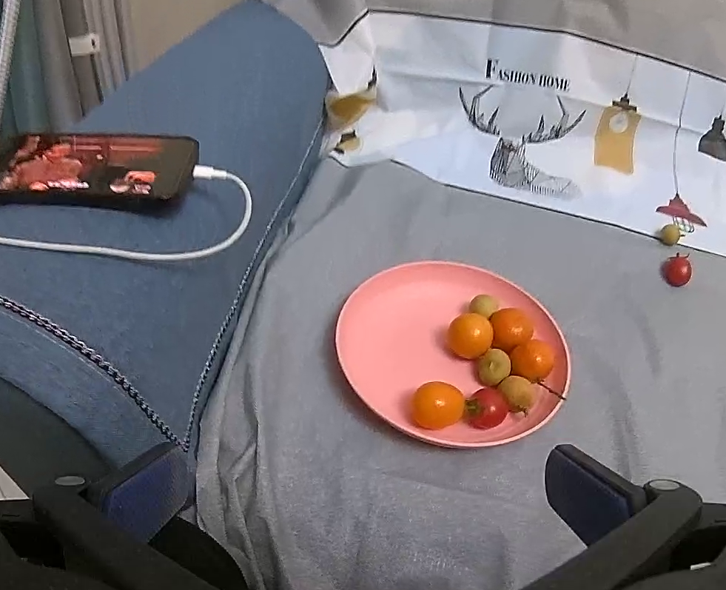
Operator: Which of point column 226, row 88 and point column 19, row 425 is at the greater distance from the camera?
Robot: Point column 226, row 88
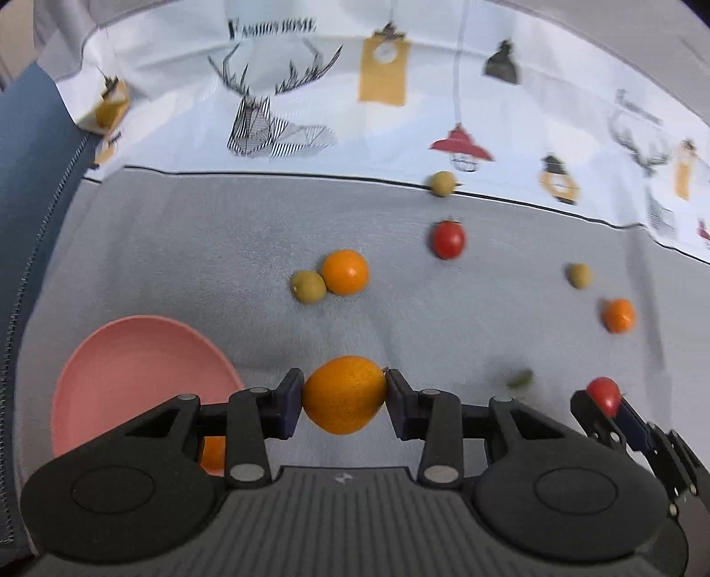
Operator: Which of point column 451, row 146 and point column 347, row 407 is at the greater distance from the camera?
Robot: Point column 451, row 146
